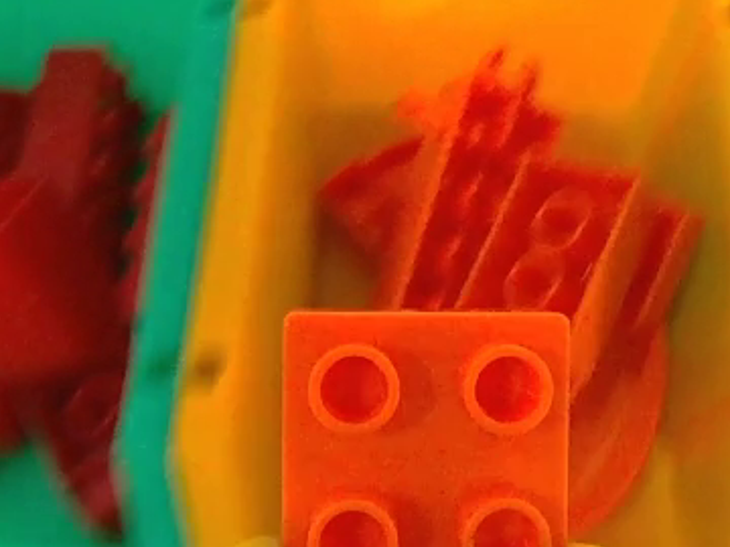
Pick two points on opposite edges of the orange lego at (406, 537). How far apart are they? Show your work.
True size ≈ 3.0 cm
Endpoints: (284, 537), (566, 537)
Size in pixels = 566 − 284 = 282 px
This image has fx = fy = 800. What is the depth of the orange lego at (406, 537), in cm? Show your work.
Distance = focal length × true size / size in pixels = 800 × 3.0 / 282 = 8.5 cm
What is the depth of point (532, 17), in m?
0.219
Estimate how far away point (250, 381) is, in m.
0.162
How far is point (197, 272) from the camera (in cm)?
16.3
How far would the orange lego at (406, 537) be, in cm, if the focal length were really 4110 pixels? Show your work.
Distance = focal length × true size / size in pixels = 4110 × 3.0 / 282 = 43.7 cm
